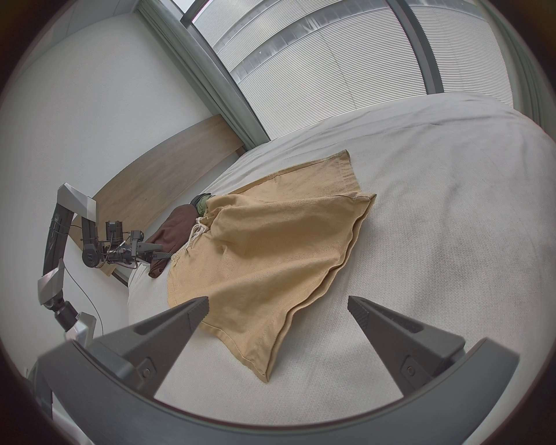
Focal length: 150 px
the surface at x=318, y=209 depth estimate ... 19 cm.
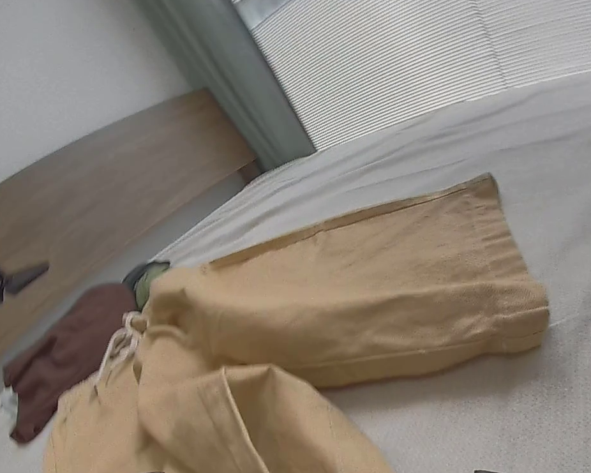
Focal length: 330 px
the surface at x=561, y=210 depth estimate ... 20 cm.
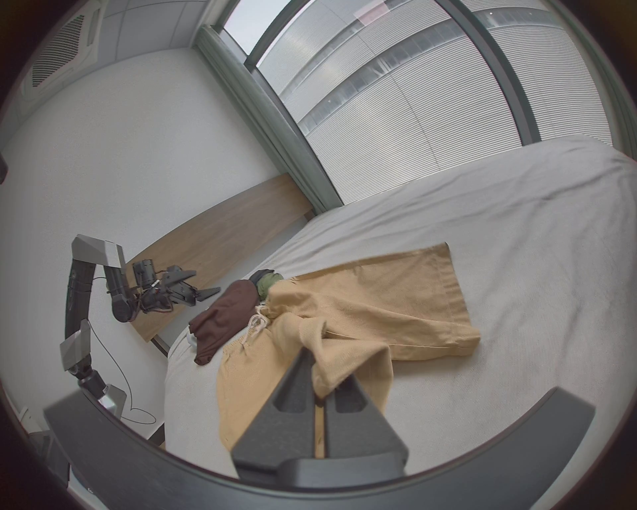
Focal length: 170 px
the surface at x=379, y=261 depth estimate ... 37 cm.
